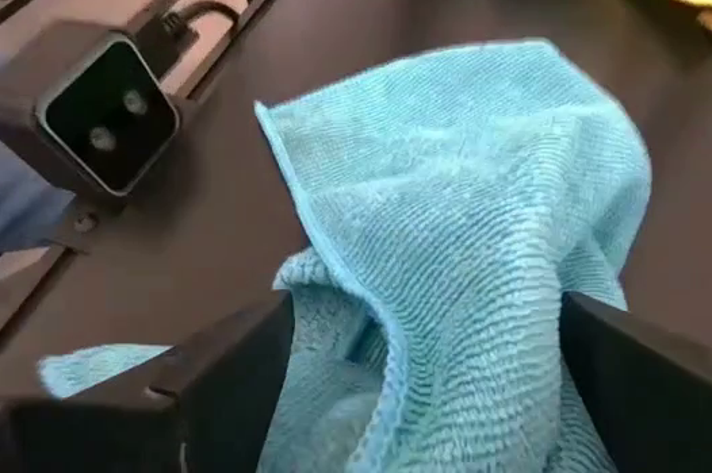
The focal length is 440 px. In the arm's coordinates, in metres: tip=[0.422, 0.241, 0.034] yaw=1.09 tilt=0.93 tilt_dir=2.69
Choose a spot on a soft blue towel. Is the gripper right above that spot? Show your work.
Soft blue towel: pixel (448, 292)
Where the gripper would land: (431, 307)
Error right in the picture ≈ 0.002 m
Error up in the picture ≈ -0.004 m
Picture right, in the arm's axes = (cos(yaw), sin(yaw)) = (cos(1.09), sin(1.09)) = (0.462, 0.887)
Picture up, in the arm's axes = (-sin(yaw), cos(yaw)) = (-0.887, 0.462)
Move = error right · picture right + error up · picture up = 0.002 · (0.462, 0.887) + (-0.004) · (-0.887, 0.462) = (0.004, 0.000) m
Target = tip + move = (0.422, 0.241) + (0.004, 0.000) = (0.426, 0.241) m
Distance to move = √(0.004² + 0.000²) = 0.004 m
Lined up (within 0.02 m)? 0.004 < 0.02, so yes
